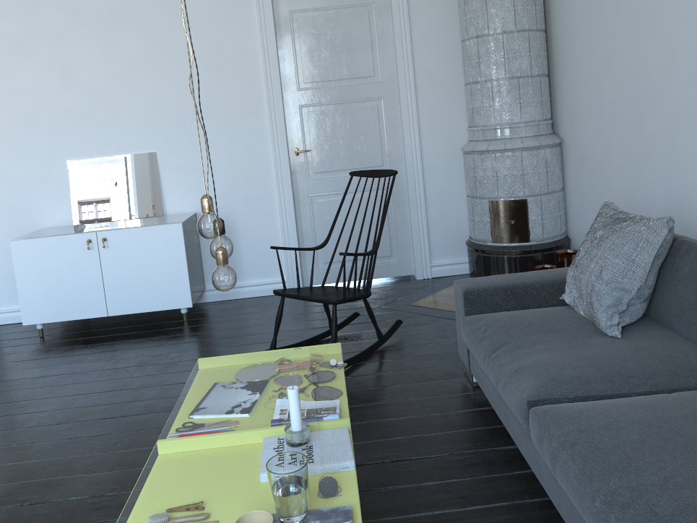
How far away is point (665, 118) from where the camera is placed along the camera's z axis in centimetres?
317

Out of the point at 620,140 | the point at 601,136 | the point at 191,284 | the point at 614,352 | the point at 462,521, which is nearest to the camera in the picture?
the point at 462,521

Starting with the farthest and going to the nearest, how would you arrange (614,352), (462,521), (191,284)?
(191,284) → (614,352) → (462,521)

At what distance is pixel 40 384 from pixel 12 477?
3.58 feet

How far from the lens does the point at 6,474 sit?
9.08ft

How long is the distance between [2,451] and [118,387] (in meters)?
0.70

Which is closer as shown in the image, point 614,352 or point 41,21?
point 614,352

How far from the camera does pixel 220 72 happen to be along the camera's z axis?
4.80 m

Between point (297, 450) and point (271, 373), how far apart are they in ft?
4.55

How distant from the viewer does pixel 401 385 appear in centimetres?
325

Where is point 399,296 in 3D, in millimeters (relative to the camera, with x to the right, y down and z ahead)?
(380, 254, 4783)

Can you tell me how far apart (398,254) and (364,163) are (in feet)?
2.62

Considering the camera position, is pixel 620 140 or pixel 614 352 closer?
pixel 614 352

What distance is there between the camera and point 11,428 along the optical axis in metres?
3.21

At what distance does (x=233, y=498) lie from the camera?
9499 mm

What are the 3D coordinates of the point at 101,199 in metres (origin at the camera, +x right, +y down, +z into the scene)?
(-1.93, -0.49, 4.92)

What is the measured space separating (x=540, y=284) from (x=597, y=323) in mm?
481

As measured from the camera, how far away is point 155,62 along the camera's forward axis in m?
4.76

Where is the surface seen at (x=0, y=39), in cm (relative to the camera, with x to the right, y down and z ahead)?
(-266, -169, 466)

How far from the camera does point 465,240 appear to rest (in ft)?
17.0

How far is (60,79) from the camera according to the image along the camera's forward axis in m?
4.75

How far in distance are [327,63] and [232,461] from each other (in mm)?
6463
